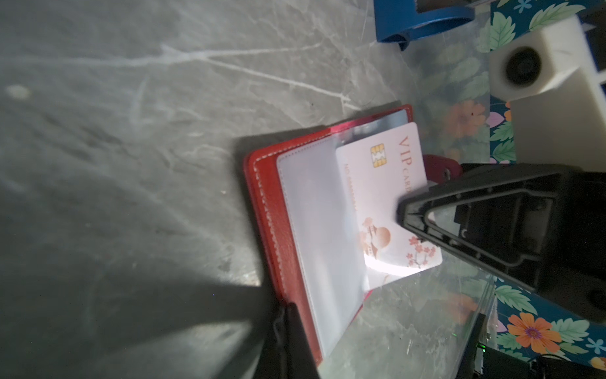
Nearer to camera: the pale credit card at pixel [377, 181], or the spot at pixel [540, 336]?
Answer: pale credit card at pixel [377, 181]
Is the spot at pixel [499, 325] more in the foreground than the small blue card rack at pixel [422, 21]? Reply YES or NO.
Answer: NO
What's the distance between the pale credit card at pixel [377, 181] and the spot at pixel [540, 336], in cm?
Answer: 80.2
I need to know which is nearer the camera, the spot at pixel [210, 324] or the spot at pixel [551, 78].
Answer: spot at pixel [210, 324]
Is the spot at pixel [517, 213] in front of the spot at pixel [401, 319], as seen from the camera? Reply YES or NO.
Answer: YES
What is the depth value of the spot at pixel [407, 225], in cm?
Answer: 13.2
